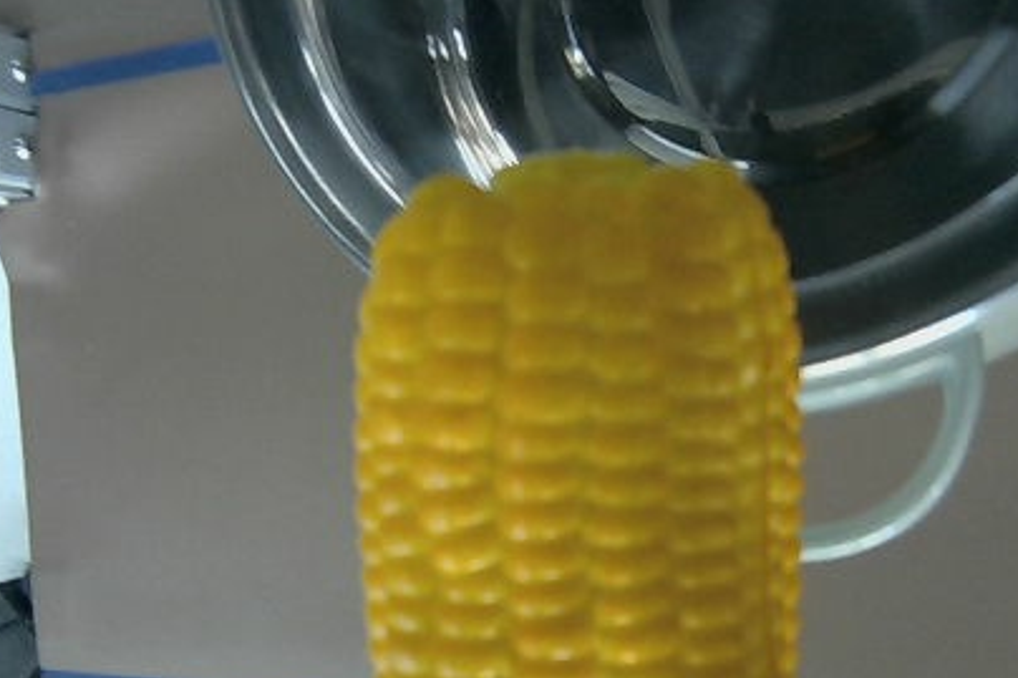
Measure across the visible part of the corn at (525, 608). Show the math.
Actual size ≈ 4.9 cm
Opposite edges: (366, 608), (794, 608)
Size in pixels = 794 − 366 = 428 px
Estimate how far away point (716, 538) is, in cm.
12.4
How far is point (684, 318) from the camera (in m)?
0.122
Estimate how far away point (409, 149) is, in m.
0.332
